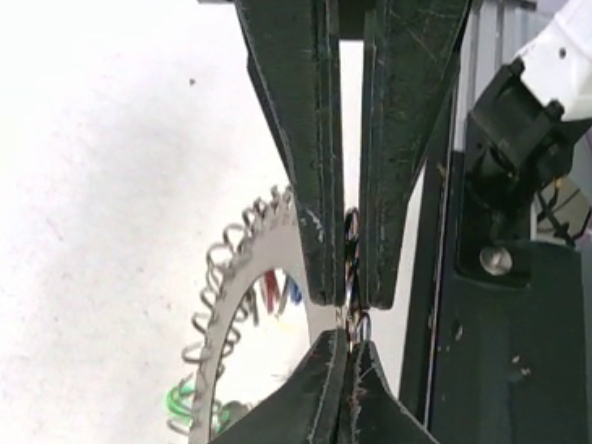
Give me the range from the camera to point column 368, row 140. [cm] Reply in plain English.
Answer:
In this image, the depth of point column 368, row 140 is roughly 13.6 centimeters.
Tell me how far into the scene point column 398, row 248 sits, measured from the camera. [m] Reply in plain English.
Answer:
The z-distance from the camera to point column 398, row 248 is 0.145 meters.
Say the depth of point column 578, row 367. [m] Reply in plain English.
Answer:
Point column 578, row 367 lies at roughly 0.517 meters from the camera.
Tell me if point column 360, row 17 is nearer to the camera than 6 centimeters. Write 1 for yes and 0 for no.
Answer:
0
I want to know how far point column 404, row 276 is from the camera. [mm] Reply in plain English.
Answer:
Point column 404, row 276 appears at a camera distance of 554 millimeters.
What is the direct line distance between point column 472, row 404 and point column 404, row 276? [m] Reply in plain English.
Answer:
Measured in 3D, the distance from point column 472, row 404 to point column 404, row 276 is 0.125 meters.
